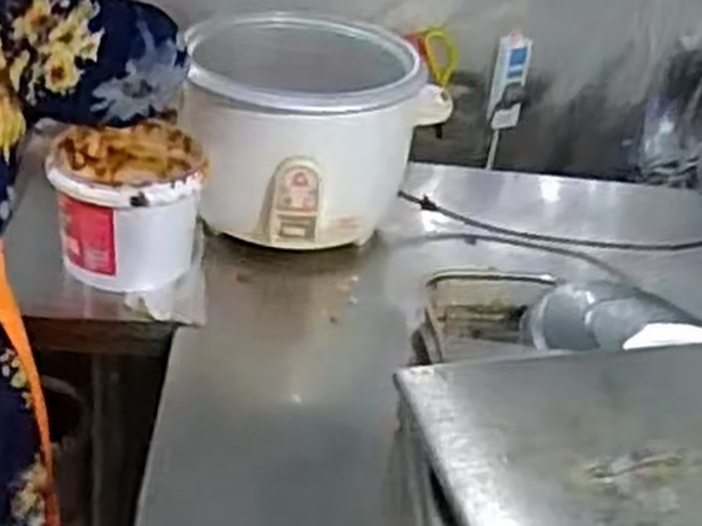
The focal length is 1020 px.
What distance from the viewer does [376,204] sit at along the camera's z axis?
4.102 ft

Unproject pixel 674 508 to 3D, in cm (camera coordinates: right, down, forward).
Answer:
(21.8, 16.6, 70.8)

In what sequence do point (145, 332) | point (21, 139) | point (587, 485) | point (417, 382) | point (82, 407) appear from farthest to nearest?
point (82, 407), point (145, 332), point (21, 139), point (417, 382), point (587, 485)

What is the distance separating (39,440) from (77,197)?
0.950 ft

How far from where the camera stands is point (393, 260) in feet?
4.62

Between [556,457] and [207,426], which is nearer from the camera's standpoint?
[556,457]

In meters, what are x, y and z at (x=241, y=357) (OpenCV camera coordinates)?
(-0.140, 0.121, 1.304)

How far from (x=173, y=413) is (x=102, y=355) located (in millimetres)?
139

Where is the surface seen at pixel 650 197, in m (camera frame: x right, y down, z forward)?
(0.456, -0.100, 1.596)

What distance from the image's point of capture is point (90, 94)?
90.0 centimetres

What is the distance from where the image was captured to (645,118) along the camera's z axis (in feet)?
5.63

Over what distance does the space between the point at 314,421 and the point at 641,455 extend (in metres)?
0.61

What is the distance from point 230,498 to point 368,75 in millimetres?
586

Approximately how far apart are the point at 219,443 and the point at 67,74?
0.60 metres

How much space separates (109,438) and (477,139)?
765mm

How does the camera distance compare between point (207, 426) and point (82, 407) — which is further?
point (82, 407)

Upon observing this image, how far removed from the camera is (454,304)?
4.139 ft

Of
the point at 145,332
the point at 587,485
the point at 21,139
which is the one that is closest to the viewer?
the point at 587,485

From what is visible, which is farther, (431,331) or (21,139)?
(431,331)

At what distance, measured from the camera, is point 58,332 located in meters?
1.19

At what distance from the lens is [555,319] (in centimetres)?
116.3

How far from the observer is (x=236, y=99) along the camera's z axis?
3.867 ft

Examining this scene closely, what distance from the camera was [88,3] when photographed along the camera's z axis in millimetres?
853
